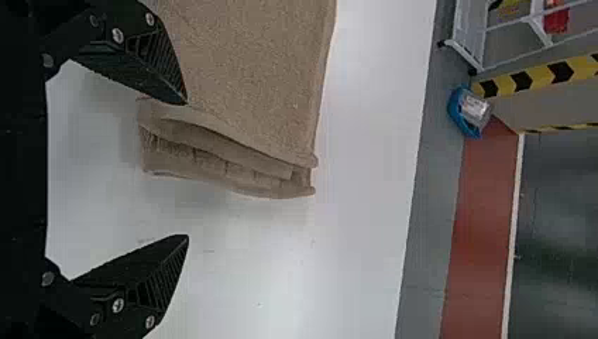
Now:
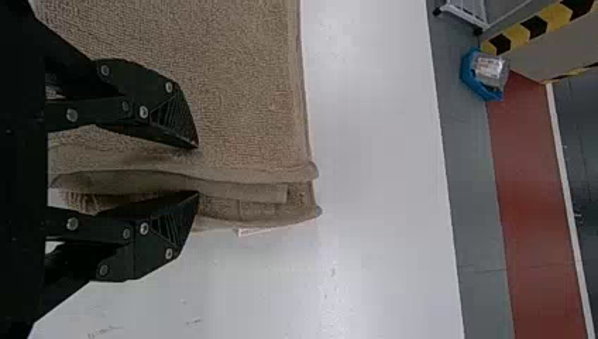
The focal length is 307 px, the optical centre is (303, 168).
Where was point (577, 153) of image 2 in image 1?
[530, 202]
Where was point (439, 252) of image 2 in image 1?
[392, 248]
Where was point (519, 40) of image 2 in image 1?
[506, 89]
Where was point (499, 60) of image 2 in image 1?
[485, 103]
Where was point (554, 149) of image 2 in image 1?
[513, 193]
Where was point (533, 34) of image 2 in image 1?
[518, 87]
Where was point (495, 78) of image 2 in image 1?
[477, 118]
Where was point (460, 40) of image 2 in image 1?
[455, 75]
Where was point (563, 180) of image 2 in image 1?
[513, 222]
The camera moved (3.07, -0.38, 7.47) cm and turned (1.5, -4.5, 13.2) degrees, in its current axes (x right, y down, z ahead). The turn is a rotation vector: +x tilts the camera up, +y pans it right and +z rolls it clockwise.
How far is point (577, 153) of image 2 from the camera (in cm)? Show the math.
Same point in image 1: (530, 202)
Lens distortion: small
Corrected for the turn = (530, 202) rotated by (-1.5, 4.5, -13.2) degrees = (573, 153)
Parallax in x = 573 - 577 = -4 px, too small to triangulate
Depth ≈ 242.7 cm
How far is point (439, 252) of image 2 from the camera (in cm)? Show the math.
Same point in image 1: (392, 248)
Lens distortion: small
Corrected for the turn = (392, 248) rotated by (-1.5, 4.5, -13.2) degrees = (437, 233)
Parallax in y = 233 - 252 = -19 px
Pixels from centre = 233 - 168 = 65 px
Depth = (focal length * move down - pixels from centre * move ahead) / parallax = (307 * (-0.38) - 65 * 7.47) / (-19) = (-116.66 - 485.55) / (-19) = -602.21 / (-19) = 31.7 cm
